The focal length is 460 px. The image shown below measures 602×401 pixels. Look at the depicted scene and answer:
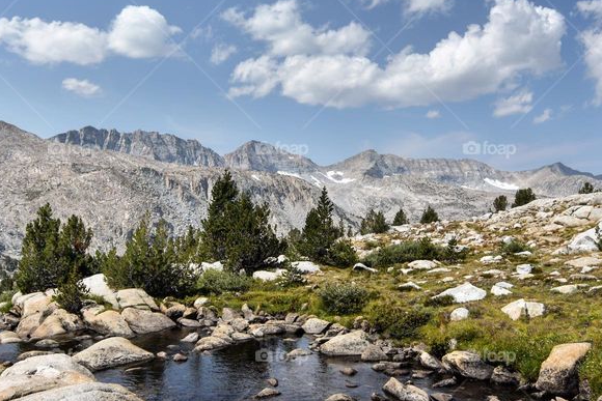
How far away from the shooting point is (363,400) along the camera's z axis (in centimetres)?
2376

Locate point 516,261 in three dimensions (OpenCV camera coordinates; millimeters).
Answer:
(22970, 6508, 52744)

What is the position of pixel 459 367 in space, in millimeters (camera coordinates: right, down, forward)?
(8574, 9180, 27044)

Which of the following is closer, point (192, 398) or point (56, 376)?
point (56, 376)

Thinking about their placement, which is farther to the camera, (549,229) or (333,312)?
(549,229)

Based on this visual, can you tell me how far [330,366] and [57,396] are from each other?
20358mm

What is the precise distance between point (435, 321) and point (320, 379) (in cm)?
1092

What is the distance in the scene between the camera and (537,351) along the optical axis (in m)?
26.3

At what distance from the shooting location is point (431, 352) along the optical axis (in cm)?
3055

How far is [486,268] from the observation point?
50.1 metres

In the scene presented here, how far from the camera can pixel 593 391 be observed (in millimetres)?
22467

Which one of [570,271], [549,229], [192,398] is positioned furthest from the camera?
[549,229]

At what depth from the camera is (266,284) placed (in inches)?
2246

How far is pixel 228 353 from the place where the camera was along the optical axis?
33403 mm

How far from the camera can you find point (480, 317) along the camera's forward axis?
32.3m

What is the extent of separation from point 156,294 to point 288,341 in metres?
22.9

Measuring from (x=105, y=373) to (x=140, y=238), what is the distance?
27740 millimetres

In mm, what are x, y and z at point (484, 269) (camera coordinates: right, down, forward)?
(18350, 6979, 49401)

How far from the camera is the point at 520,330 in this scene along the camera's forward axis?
2913cm

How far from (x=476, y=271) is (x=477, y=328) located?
18.8 metres

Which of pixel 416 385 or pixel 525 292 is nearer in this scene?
pixel 416 385

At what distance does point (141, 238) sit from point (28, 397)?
1730 inches

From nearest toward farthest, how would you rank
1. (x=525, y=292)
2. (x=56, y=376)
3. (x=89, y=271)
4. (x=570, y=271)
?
(x=56, y=376), (x=525, y=292), (x=570, y=271), (x=89, y=271)
